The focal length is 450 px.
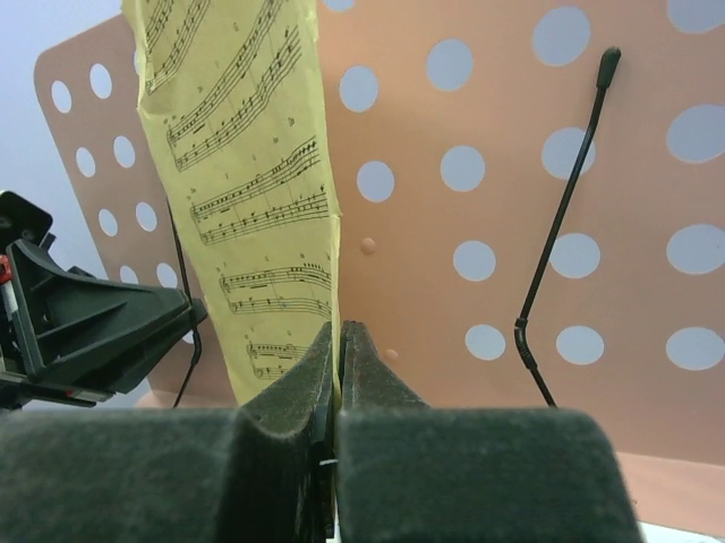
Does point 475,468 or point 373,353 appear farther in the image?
point 373,353

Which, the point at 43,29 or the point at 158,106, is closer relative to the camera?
the point at 158,106

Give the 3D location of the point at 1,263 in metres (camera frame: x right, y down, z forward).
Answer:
(-0.214, -0.007, 0.257)

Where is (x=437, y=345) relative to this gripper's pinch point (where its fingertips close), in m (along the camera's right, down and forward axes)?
(0.043, 0.018, 0.084)

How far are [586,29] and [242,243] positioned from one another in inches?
6.23

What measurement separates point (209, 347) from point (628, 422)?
25.9 cm

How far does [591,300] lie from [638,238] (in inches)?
1.26

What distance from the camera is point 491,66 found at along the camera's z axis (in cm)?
17.7

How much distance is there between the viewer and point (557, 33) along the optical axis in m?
0.16

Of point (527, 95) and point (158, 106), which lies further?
point (158, 106)

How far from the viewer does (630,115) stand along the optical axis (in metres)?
0.16

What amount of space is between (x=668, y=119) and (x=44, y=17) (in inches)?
14.65

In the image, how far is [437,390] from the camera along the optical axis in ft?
0.80

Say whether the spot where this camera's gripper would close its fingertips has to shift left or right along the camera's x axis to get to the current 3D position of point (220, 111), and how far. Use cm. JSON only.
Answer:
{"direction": "left", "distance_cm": 5.0}

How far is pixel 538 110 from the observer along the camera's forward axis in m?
0.17

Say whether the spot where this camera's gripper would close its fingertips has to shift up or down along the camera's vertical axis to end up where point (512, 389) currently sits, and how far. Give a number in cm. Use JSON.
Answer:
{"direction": "down", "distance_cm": 3.8}

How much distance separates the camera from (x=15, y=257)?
10.18 inches

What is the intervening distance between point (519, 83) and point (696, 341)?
5.00 inches

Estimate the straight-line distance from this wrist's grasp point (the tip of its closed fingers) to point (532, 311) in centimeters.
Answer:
10.0

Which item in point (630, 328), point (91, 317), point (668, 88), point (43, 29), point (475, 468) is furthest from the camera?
point (43, 29)

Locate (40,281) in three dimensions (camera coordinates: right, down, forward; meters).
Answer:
(-0.194, 0.004, 0.261)

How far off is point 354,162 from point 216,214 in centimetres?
7.0

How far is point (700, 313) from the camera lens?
17.5cm

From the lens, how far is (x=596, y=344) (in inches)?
7.75

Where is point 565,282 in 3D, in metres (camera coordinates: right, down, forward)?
(0.087, 0.003, 0.193)

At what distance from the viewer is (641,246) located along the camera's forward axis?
0.577 ft

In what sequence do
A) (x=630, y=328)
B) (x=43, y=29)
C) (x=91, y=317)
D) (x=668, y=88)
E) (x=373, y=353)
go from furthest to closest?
(x=43, y=29) → (x=91, y=317) → (x=630, y=328) → (x=668, y=88) → (x=373, y=353)
